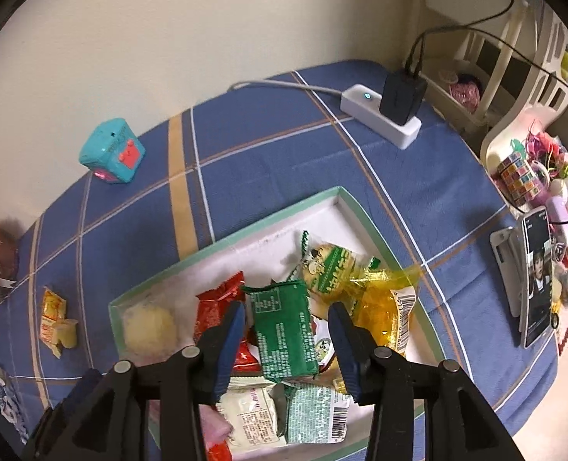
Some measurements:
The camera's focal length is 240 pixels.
1. Tell me the distance from the viewpoint to the surface at (411, 224). (in mm) No need to be exact.
Around 236 mm.
2. Tell me the distance from the viewpoint to the surface at (380, 100). (in mm) No need to be exact.
Around 254 mm.
3. Tell me the distance from the viewpoint to the surface at (104, 256). (in mm) No need to be exact.
Around 267 mm.
